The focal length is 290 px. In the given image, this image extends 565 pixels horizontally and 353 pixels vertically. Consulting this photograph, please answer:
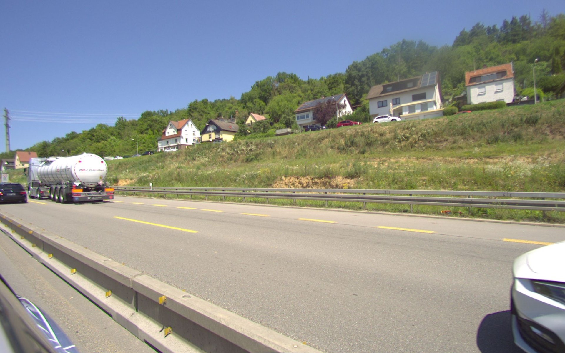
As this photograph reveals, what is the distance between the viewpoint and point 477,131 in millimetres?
32550

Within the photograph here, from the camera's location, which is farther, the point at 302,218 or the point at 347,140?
the point at 347,140

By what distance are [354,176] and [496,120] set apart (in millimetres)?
23200

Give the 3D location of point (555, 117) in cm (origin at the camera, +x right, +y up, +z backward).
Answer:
(2752, 557, -2913)

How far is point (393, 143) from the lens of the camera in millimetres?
36100

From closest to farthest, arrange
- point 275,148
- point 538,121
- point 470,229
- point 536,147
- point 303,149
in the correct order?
1. point 470,229
2. point 536,147
3. point 538,121
4. point 303,149
5. point 275,148

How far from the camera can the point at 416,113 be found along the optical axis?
5241 cm

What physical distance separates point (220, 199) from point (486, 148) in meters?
26.5

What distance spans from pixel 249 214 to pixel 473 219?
8.14 meters

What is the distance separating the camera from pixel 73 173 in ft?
62.4

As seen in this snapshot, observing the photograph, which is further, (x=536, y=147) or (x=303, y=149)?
(x=303, y=149)

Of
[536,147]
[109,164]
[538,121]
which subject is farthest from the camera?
[538,121]

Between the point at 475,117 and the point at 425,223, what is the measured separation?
108 ft

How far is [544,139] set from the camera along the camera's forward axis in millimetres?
27591

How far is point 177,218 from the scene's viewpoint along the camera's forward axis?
37.7ft

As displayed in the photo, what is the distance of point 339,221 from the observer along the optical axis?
32.3 feet

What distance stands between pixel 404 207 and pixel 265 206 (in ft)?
22.7

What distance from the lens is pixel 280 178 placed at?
77.9 ft

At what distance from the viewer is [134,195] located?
2889 cm

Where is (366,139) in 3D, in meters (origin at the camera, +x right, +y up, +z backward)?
(11.72, 4.65, -39.07)

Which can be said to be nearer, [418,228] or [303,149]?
[418,228]

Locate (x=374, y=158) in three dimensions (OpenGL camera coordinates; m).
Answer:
(11.35, 1.98, -34.49)

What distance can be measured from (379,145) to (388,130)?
10.6 ft
